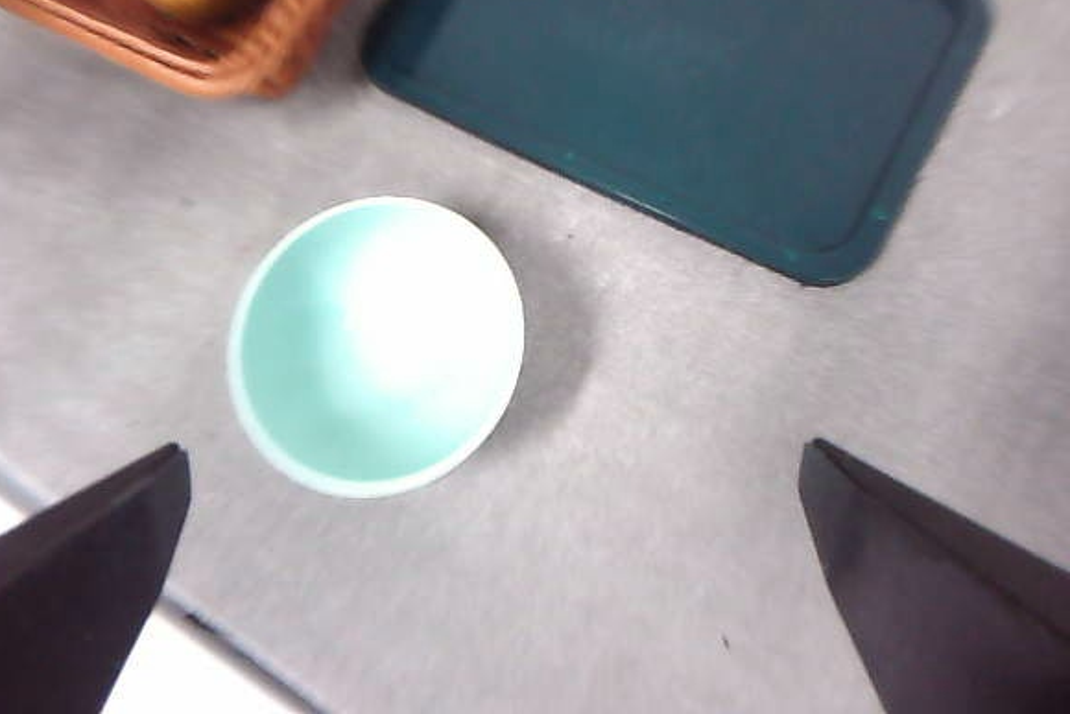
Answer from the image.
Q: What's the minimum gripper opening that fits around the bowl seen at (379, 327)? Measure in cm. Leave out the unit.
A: 11.9
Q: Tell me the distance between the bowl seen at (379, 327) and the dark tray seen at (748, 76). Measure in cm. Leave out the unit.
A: 20.7
